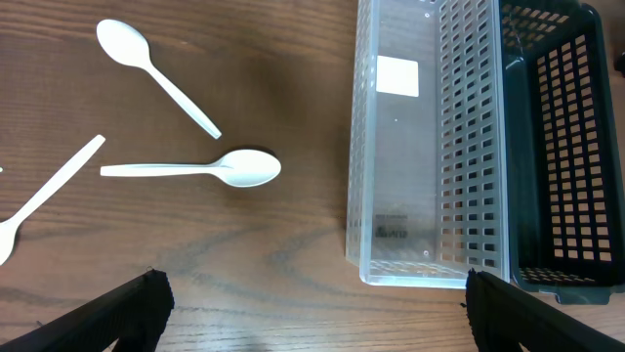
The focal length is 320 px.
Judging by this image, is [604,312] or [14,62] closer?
[14,62]

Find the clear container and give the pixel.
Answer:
(424,147)

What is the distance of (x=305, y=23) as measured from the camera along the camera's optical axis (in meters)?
0.36

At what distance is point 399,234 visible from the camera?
0.34 m

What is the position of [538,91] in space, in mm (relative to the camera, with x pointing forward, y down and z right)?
(387, -105, 275)

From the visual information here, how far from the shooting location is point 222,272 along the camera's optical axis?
0.30 meters

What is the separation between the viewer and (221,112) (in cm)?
32.6

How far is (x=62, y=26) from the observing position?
12.21 inches

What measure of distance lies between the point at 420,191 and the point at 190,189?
0.24 metres

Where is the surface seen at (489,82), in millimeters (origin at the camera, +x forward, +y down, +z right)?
(296, -88, 164)

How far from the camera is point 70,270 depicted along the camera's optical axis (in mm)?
277

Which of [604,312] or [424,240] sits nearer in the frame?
[424,240]

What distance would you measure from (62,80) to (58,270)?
177 mm

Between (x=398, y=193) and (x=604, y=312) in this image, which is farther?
(x=604, y=312)

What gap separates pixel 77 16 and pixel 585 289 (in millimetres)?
535

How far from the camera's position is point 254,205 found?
31.7 cm

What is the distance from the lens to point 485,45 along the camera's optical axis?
0.31 meters

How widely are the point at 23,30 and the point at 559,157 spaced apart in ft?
1.88
